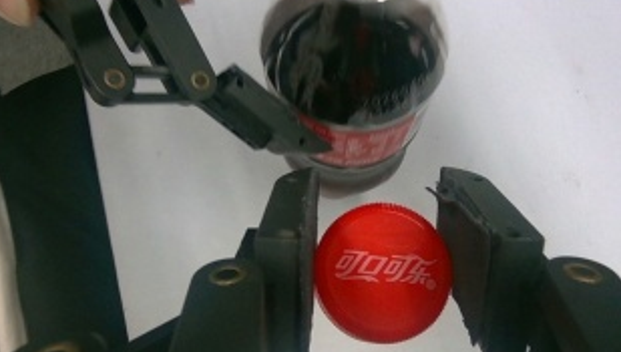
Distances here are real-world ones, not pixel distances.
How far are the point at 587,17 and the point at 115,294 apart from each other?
0.368m

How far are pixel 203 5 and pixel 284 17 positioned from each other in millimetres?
196

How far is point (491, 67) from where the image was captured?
281mm

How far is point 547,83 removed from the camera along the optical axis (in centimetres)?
27.6

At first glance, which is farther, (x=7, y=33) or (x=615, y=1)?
(x=7, y=33)

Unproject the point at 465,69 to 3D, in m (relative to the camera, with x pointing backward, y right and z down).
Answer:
(-0.281, 0.102, -0.070)

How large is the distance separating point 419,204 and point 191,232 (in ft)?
0.445

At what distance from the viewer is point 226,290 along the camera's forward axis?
62mm

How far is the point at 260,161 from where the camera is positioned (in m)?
0.271

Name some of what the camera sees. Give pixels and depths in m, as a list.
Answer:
- bottle (350, 49): 0.118 m
- red screw cap (380, 272): 0.079 m

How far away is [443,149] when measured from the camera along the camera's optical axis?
267 mm

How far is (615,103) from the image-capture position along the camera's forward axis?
269mm

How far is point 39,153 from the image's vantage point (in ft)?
1.084

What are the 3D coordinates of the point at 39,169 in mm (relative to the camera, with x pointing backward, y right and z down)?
(-325, -194, -4)

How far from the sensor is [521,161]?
0.860 feet

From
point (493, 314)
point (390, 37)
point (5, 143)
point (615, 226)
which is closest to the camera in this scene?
point (493, 314)

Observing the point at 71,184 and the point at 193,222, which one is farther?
the point at 71,184

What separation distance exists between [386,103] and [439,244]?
6.0cm
